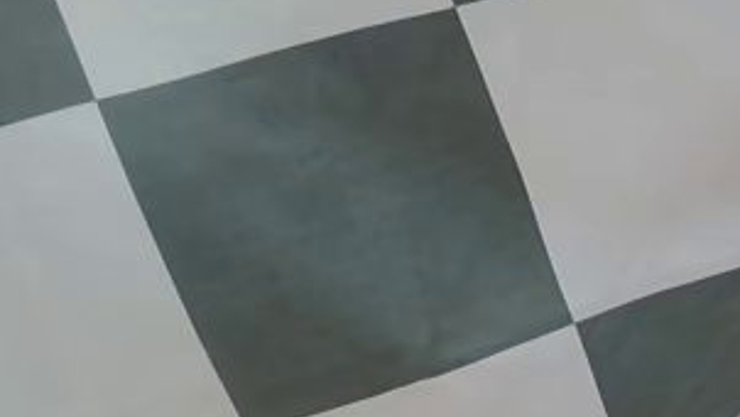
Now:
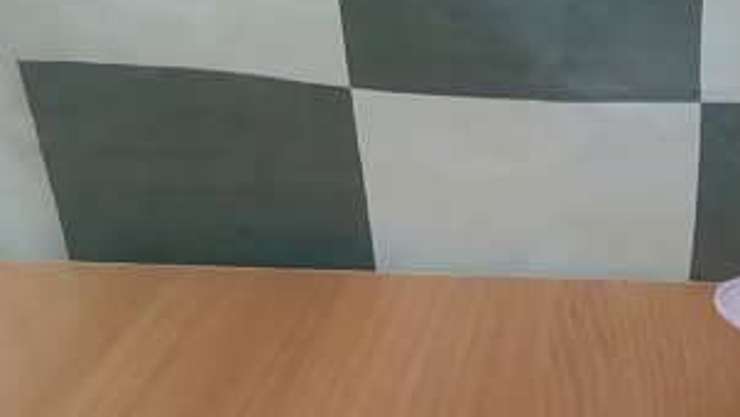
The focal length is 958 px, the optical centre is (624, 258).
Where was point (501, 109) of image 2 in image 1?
[394, 399]
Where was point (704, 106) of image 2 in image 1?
[579, 326]
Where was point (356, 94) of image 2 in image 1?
out of view
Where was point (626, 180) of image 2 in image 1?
out of view
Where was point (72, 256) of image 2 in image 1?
out of view
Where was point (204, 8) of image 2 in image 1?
[90, 410]
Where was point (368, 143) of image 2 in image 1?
out of view
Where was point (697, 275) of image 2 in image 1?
out of view
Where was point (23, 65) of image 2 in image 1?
out of view
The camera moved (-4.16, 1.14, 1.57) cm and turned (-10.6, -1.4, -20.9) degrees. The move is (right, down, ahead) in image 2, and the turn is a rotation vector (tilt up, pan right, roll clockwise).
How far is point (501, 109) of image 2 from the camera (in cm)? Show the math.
Match in image 1: (394, 399)
Lens distortion: small
Corrected for the turn = (394, 399) rotated by (10.6, 1.4, 20.9) degrees = (416, 138)
Disparity in x = 416 - 501 = -85 px
Pixels from centre = 416 - 624 = -208 px
Depth = (focal length · move right - pixels from centre · move ahead) / disparity = (958 · (-4.16) - (-208) · 1.57) / (-85) = (-3985.28 - (-326.56)) / (-85) = -3658.72 / (-85) = 43.0 cm
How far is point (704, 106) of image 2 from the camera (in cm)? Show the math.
Match in image 1: (579, 326)
Lens distortion: small
Corrected for the turn = (579, 326) rotated by (10.6, 1.4, 20.9) degrees = (613, 136)
Disparity in x = 613 - 704 = -91 px
Pixels from centre = 613 - 624 = -11 px
Depth = (focal length · move right - pixels from centre · move ahead) / disparity = (958 · (-4.16) - (-11) · 1.57) / (-91) = (-3985.28 - (-17.27)) / (-91) = -3968.01 / (-91) = 43.6 cm
